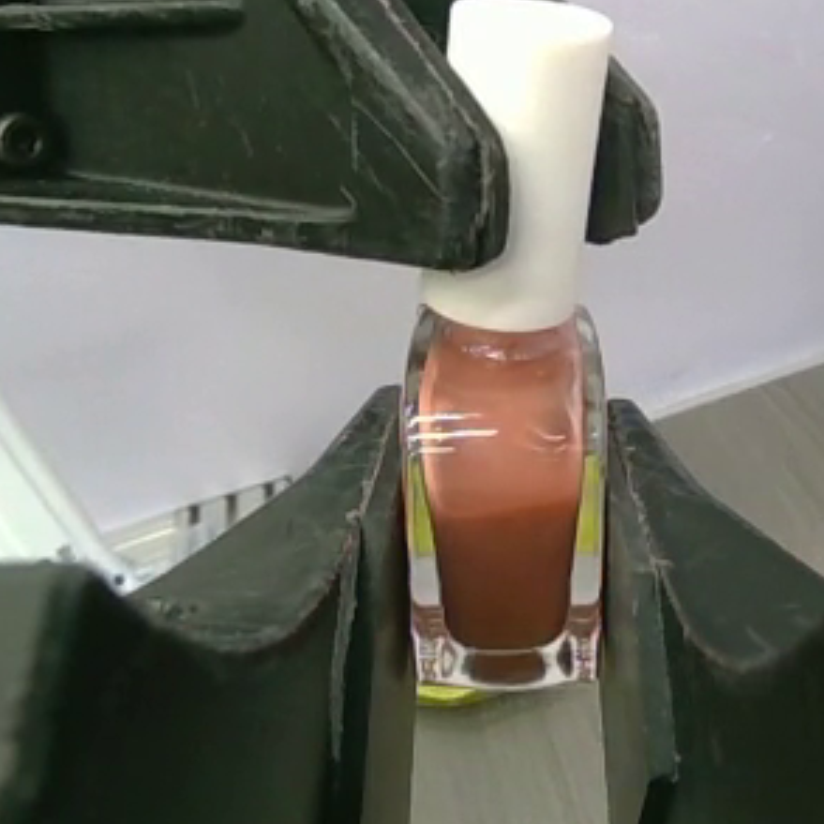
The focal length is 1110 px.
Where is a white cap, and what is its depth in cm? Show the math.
Position in the image: (527, 54)
Edge pixels: (497, 330), (534, 0)
Size in the image = sqrt((534 - 497)^2 + (330 - 0)^2) = 332 px
Physical size ≈ 3.2 cm
Depth = focal length * physical size / size in the image = 1110 * 3.2 / 332 = 10.7 cm
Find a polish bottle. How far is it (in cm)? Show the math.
Position in the image: (504, 403)
Edge pixels: (412, 342), (598, 346)
Size in the image = sqrt((598 - 412)^2 + (346 - 342)^2) = 186 px
Physical size ≈ 1.9 cm
Depth = focal length * physical size / size in the image = 1110 * 1.9 / 186 = 11.3 cm
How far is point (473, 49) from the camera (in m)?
0.101
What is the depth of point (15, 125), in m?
0.136
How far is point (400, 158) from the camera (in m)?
0.103
